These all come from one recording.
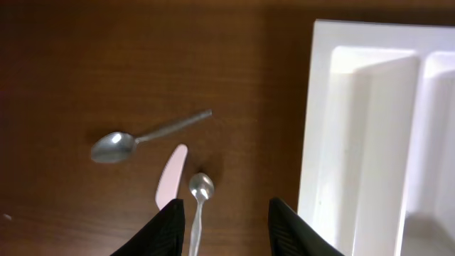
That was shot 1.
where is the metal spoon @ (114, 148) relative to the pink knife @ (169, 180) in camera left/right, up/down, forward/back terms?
left 2.3 inches, then up 1.4 inches, then back 0.2 inches
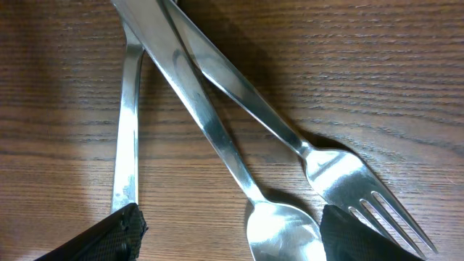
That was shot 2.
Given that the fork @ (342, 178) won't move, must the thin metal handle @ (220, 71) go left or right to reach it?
right
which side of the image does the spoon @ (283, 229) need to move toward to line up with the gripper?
left
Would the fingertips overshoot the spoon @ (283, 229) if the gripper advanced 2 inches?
yes
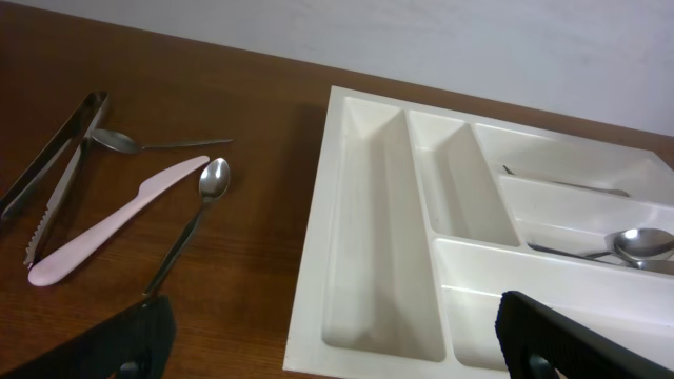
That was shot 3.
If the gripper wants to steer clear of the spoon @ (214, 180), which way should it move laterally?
right
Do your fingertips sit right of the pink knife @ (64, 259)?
yes
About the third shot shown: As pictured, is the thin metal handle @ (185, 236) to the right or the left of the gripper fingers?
left
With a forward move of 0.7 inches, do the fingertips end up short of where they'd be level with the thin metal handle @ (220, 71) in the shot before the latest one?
yes
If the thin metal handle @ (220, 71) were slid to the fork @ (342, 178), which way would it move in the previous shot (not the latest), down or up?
down
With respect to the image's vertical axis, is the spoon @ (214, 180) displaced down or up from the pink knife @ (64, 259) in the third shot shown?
up
